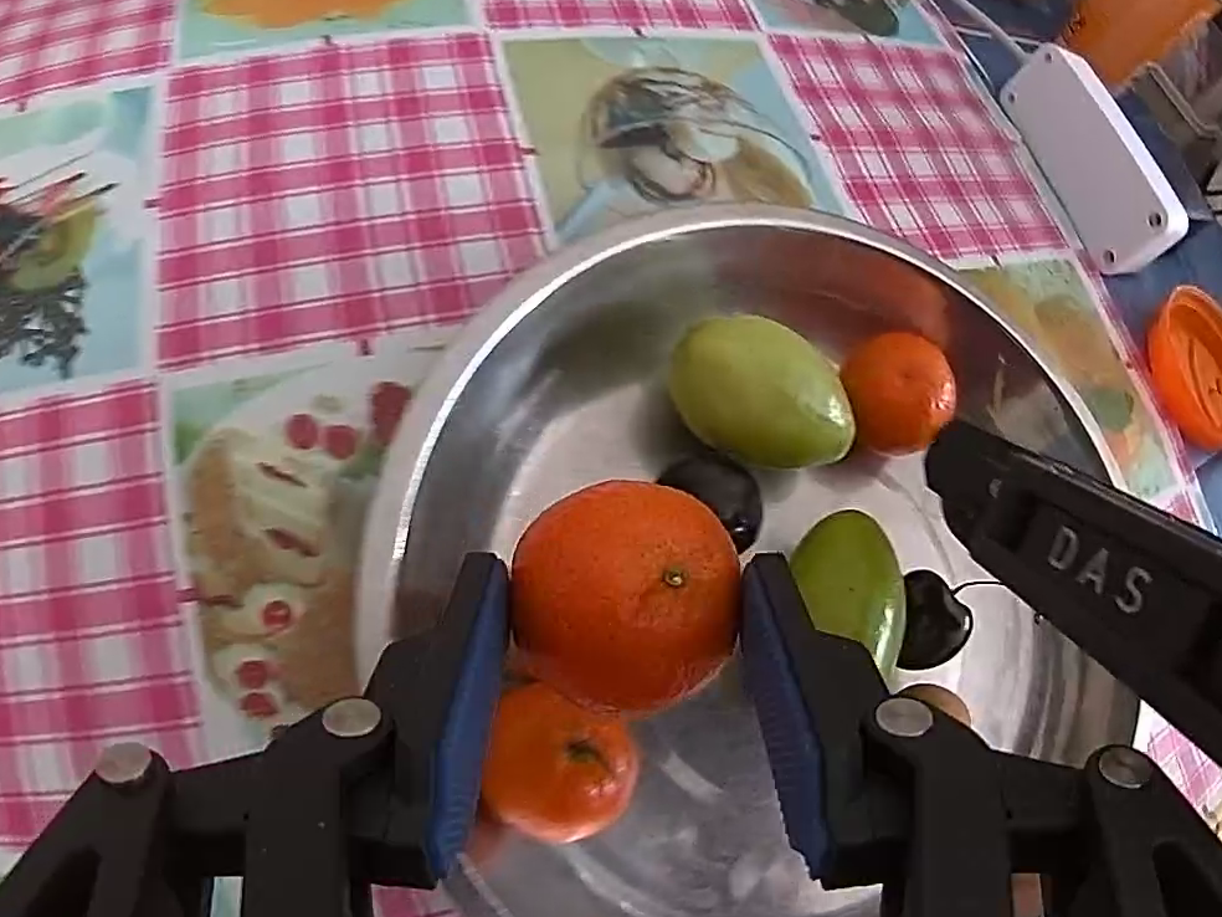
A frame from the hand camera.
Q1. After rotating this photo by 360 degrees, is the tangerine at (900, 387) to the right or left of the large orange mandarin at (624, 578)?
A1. right

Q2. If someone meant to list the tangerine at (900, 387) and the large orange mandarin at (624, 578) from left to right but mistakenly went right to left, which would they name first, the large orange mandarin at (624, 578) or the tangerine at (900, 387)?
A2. the tangerine

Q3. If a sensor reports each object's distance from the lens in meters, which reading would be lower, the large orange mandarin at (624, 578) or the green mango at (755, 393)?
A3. the large orange mandarin

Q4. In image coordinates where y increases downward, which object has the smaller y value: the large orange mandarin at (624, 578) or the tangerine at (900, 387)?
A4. the tangerine

